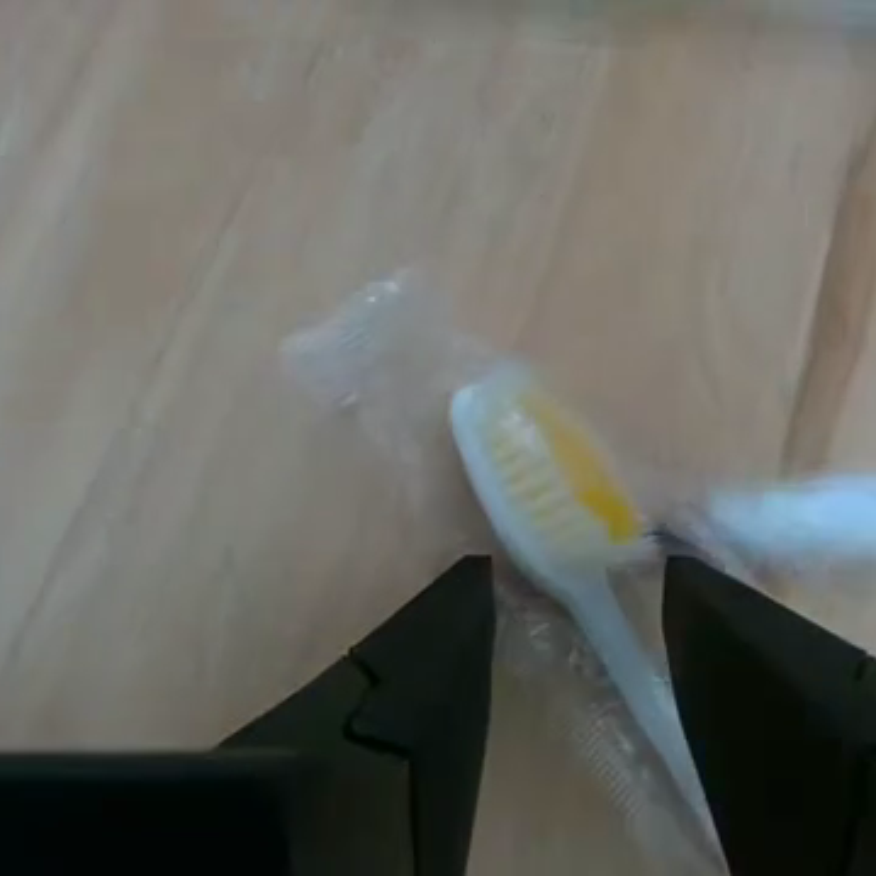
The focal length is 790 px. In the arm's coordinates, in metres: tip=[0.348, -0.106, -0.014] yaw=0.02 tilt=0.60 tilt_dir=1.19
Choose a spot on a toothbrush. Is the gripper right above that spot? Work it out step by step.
Toothbrush: at (565, 514)
Going straight down, the gripper lands at: (570, 583)
Error right in the picture ≈ -0.004 m
Error up in the picture ≈ 0.009 m
Picture right, in the arm's axes = (cos(yaw), sin(yaw)) = (cos(0.02), sin(0.02)) = (1.000, 0.020)
Picture up, in the arm's axes = (-sin(yaw), cos(yaw)) = (-0.020, 1.000)
Move = error right · picture right + error up · picture up = -0.004 · (1.000, 0.020) + 0.009 · (-0.020, 1.000) = (-0.004, 0.009) m
Target = tip + move = (0.348, -0.106) + (-0.004, 0.009) = (0.344, -0.097) m
Distance to move = √((-0.004)² + 0.009²) = 0.010 m
Lined up (within 0.02 m)? 0.010 < 0.02, so yes
